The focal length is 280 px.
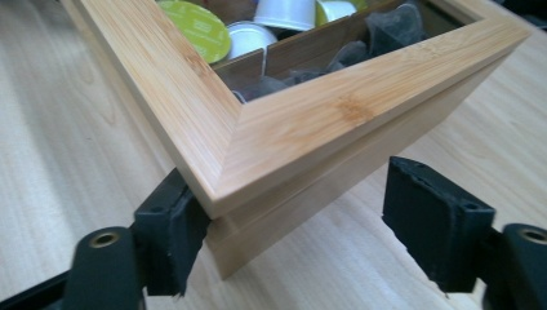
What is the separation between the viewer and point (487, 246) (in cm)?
6.6

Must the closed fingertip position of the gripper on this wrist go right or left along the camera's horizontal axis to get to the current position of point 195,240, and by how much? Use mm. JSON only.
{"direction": "left", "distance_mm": 30}

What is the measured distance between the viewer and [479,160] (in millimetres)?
228

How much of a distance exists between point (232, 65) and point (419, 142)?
168 mm

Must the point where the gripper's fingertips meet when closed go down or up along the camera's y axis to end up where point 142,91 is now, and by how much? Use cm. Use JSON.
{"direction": "up", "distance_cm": 2.4}

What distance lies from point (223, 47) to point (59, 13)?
205 millimetres

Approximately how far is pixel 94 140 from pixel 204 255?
115 millimetres

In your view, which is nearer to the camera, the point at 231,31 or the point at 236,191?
the point at 236,191

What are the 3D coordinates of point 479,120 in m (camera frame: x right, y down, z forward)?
(0.187, -0.031, 0.252)

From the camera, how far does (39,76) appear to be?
222 mm

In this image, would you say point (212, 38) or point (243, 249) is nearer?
point (243, 249)

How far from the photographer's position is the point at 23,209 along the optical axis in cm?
16.9

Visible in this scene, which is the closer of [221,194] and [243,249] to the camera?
[221,194]

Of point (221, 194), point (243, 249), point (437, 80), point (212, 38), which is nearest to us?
point (221, 194)

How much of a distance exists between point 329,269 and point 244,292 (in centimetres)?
5.3

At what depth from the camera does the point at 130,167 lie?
0.190 meters

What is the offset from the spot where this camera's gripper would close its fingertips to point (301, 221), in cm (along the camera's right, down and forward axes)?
(0.9, 3.5, 6.2)

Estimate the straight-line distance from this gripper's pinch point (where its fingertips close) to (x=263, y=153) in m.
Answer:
0.043

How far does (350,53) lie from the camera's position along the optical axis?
197mm

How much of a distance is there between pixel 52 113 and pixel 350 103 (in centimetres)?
22.3

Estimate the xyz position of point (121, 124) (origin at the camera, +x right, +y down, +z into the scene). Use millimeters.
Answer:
(-112, -22, 206)

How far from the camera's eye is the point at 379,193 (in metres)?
0.201

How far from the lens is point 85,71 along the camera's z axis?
229mm

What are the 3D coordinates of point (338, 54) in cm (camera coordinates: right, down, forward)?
(4.7, -7.1, 19.9)

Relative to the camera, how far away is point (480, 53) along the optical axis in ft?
0.441

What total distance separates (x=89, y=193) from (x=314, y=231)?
146 mm

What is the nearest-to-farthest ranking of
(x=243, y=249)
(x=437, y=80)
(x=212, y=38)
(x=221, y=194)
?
(x=221, y=194) → (x=437, y=80) → (x=243, y=249) → (x=212, y=38)
